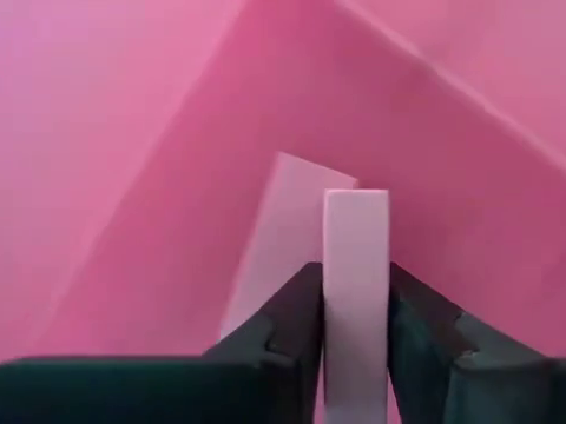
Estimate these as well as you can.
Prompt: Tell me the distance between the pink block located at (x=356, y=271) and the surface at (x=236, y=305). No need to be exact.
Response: 64 millimetres

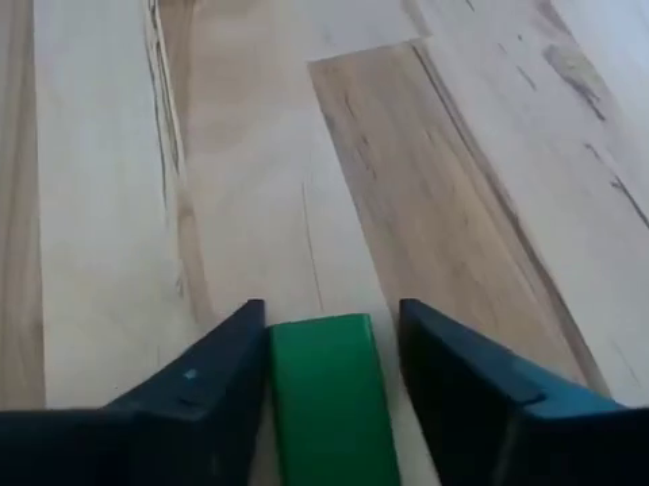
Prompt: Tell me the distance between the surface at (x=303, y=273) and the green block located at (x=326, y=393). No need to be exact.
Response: 26 millimetres

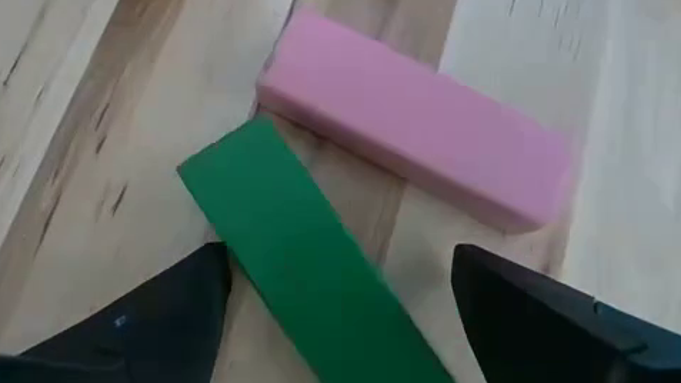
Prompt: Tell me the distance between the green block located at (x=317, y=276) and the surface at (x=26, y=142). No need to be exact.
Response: 71 millimetres

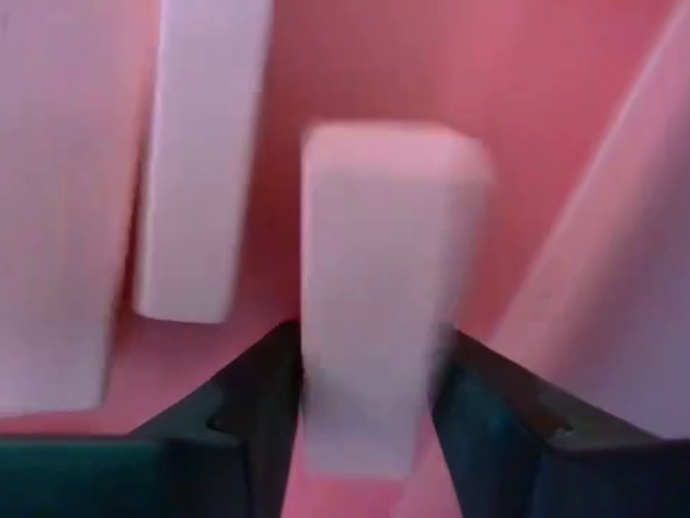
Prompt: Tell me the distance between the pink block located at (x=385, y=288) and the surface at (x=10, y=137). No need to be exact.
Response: 65 millimetres

